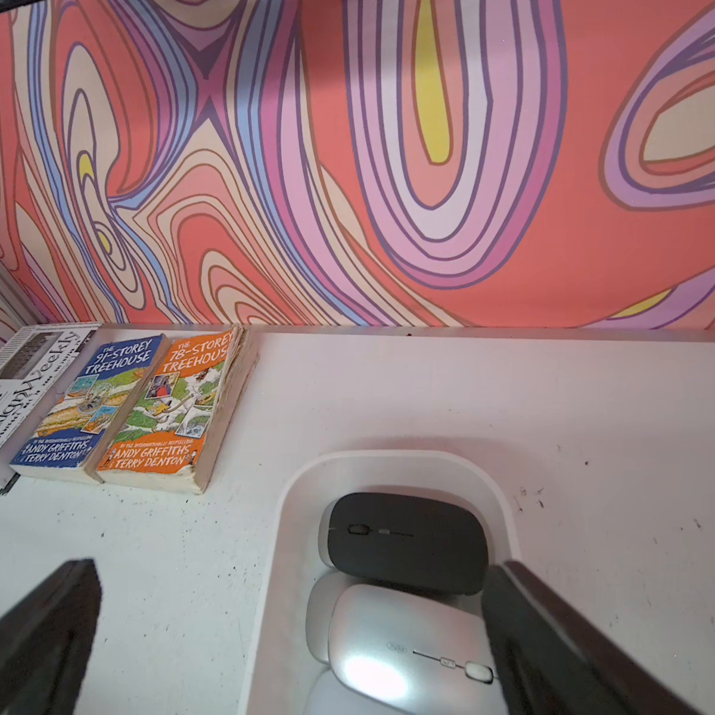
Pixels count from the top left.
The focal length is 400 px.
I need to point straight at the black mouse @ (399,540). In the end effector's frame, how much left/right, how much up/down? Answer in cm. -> right: 6.9 centimetres, down: 14.7 centimetres
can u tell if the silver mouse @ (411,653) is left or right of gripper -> right
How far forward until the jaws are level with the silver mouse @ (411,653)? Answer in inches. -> 3.1 inches
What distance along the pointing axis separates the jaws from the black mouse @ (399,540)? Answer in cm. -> 13.7 centimetres
